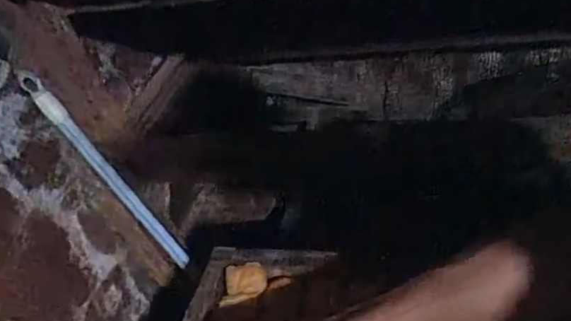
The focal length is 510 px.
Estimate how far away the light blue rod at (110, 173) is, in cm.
80.2
